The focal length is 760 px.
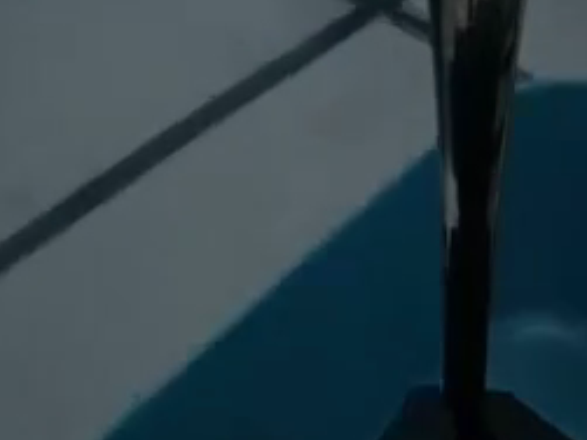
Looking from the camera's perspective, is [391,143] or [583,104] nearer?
[583,104]

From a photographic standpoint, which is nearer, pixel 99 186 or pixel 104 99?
pixel 99 186

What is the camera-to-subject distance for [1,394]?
129.4 cm

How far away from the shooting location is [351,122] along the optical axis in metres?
1.65

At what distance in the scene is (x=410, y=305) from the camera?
0.881ft

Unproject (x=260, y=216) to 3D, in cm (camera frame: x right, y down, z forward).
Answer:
(-5.7, -0.4, 149.6)

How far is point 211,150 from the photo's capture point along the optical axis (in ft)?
5.34

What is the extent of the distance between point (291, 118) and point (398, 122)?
0.757ft

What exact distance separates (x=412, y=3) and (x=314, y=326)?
70.90 inches

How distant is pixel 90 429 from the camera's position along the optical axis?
1231 mm

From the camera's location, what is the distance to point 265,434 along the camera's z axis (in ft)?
0.76

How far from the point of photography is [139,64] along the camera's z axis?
183.9 centimetres

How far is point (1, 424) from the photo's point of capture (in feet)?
4.12

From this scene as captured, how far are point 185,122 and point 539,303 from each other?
4.685 feet

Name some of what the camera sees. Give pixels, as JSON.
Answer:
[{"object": "black utensil", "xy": [468, 153]}]

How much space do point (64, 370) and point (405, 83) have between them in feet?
3.08

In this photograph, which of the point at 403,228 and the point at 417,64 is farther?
the point at 417,64

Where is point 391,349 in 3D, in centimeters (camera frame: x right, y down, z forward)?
(3.6, 4.7, 27.1)
